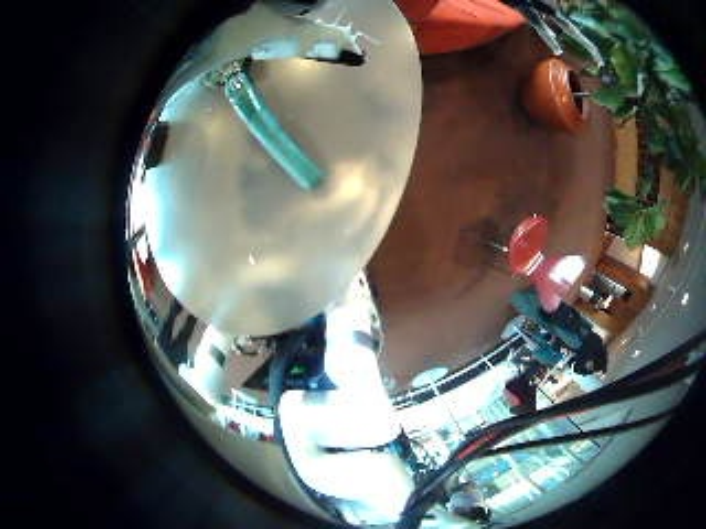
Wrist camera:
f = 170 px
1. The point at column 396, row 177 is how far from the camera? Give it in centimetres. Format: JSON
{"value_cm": 26.3}
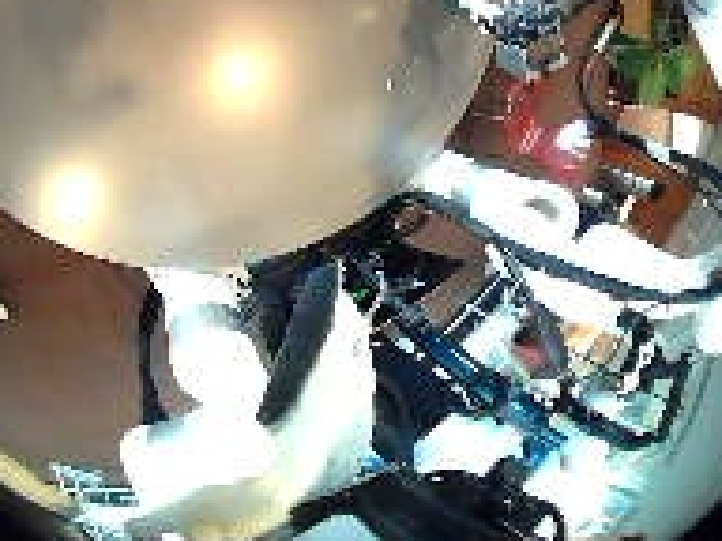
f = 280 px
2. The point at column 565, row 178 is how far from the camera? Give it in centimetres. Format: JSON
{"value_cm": 124.9}
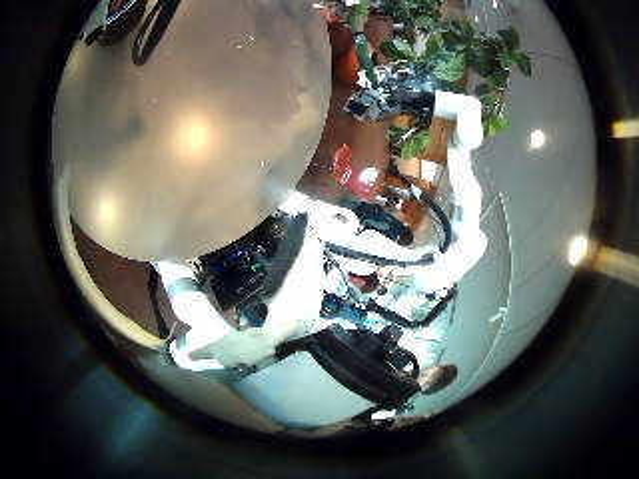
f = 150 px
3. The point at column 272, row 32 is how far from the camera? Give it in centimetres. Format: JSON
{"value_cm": 30.5}
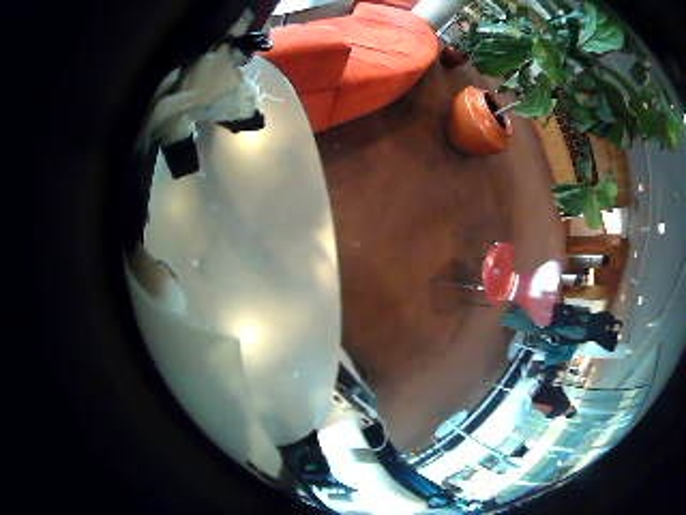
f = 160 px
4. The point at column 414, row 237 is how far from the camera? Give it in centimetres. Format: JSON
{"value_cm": 118.4}
